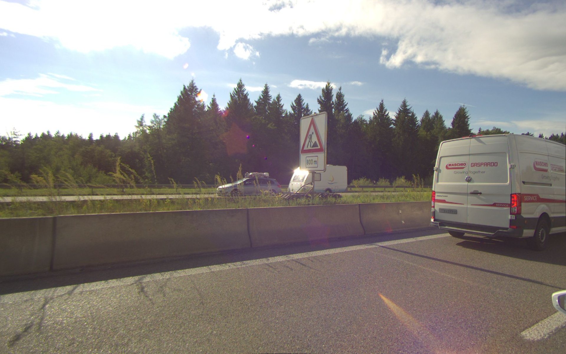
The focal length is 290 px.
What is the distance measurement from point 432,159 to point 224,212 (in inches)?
202

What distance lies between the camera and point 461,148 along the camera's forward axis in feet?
21.4

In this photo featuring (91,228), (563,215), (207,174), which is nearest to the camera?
(91,228)

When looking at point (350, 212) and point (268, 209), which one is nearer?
point (268, 209)

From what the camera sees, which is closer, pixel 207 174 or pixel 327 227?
pixel 327 227

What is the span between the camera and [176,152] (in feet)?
199

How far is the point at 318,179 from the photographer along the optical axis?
2263 centimetres

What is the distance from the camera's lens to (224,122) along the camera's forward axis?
209 ft

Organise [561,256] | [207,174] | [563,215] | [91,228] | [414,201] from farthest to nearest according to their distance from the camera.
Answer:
1. [207,174]
2. [414,201]
3. [563,215]
4. [561,256]
5. [91,228]

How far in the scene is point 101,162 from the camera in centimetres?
5367

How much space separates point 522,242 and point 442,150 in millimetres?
2388

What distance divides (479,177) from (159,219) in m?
6.68

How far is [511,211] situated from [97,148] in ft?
212

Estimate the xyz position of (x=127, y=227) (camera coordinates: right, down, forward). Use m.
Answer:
(-2.92, 0.86, 5.38)

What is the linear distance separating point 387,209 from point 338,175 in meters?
14.5

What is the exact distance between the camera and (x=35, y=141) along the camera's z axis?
5499 cm

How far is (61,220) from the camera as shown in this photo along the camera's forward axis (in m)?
4.90

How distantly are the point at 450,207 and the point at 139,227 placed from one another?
6.64 meters

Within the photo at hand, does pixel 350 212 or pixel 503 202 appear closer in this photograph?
pixel 503 202

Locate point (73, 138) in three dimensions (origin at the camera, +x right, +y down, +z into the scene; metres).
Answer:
(-45.30, -8.32, 62.24)

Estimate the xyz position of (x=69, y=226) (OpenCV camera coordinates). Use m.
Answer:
(-3.69, 0.78, 4.96)

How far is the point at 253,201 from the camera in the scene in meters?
7.97

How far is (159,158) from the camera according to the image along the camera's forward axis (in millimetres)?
61220
